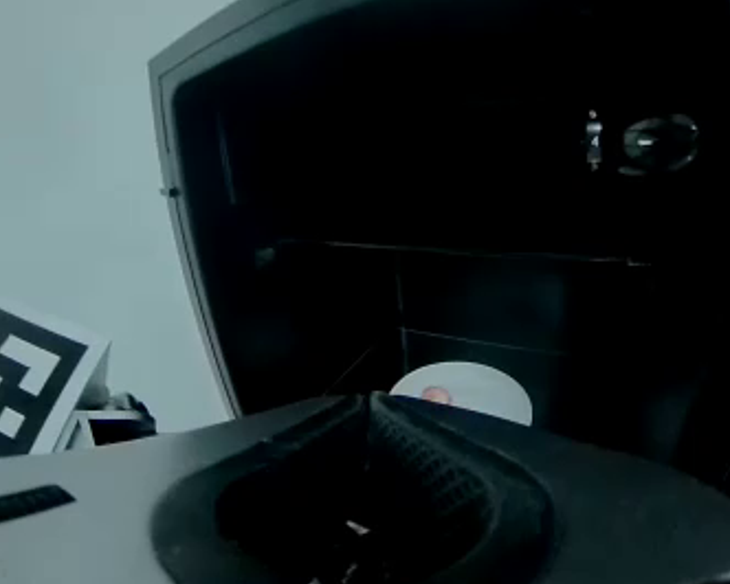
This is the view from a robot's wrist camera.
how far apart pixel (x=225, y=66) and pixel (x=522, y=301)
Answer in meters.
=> 0.436m
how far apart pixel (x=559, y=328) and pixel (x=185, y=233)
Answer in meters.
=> 0.458m
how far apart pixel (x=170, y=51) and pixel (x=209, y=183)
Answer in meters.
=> 0.108m
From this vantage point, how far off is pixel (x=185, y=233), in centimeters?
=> 24.8cm
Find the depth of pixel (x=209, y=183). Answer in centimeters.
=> 24.5cm
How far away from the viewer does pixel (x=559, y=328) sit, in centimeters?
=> 42.4cm
